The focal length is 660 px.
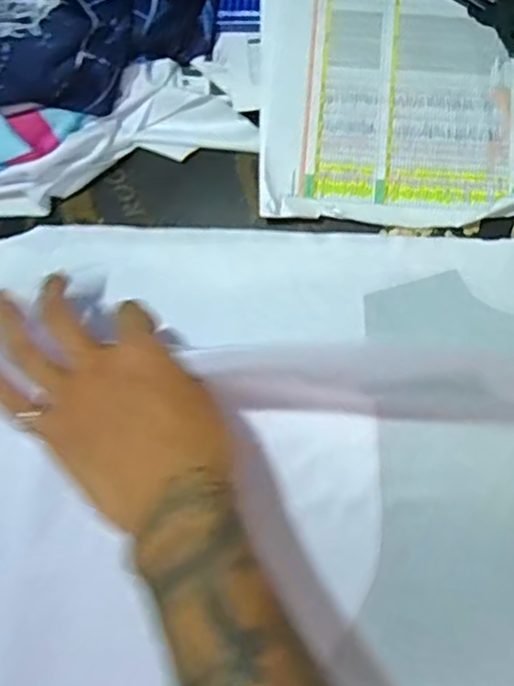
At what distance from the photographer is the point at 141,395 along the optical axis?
0.382m

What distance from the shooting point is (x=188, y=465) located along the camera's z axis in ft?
1.201

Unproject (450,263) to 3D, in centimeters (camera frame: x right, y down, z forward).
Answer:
(14.6, -6.2, 47.7)

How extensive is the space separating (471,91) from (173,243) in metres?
0.257

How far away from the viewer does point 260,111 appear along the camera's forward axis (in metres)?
0.502

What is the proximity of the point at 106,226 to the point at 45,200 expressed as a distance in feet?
0.158

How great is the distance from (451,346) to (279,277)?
135 mm

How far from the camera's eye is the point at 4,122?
50.7 centimetres

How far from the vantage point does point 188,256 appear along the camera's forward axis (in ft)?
1.677

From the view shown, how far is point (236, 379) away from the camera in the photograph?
486mm

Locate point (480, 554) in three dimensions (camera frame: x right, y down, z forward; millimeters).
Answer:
(152, 136, 448)

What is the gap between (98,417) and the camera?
390mm

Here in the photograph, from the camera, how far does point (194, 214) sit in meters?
0.515

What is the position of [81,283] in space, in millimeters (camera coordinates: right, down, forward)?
(-123, -49, 514)

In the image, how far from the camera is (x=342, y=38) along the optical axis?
0.491m

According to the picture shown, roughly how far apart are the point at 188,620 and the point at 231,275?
0.248m

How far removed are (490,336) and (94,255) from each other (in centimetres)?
29.9

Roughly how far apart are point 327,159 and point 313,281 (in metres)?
0.094
